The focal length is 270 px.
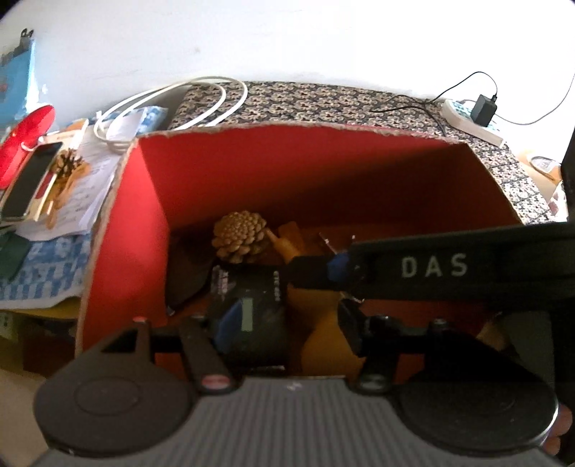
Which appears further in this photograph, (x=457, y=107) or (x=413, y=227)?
(x=457, y=107)

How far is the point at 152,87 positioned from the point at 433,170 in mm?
555

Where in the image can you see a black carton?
(252, 302)

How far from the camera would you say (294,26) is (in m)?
0.395

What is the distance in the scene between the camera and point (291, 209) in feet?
0.825

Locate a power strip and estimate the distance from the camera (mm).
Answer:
(473,129), 460 mm

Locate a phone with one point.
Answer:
(25,183)

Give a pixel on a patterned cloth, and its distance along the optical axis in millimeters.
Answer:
[323, 104], 444 millimeters

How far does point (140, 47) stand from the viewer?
1.190 feet

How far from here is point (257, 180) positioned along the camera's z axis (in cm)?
21.6

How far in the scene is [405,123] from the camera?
44.8 centimetres

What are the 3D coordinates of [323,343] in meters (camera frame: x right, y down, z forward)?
(0.018, 0.072, 0.173)

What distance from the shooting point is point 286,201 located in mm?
242

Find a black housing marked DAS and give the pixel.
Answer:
(431, 268)

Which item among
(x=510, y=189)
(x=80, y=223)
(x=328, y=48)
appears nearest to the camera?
(x=80, y=223)

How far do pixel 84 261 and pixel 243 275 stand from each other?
0.202 meters

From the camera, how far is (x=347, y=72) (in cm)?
48.7

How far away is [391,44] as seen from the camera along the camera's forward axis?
0.428m

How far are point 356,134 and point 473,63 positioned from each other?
0.575m

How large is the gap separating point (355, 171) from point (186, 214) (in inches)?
6.17

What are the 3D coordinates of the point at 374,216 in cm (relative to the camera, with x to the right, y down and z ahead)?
(8.2, -2.3, 27.5)

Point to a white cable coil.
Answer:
(173,104)

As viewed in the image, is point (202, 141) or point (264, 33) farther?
point (264, 33)
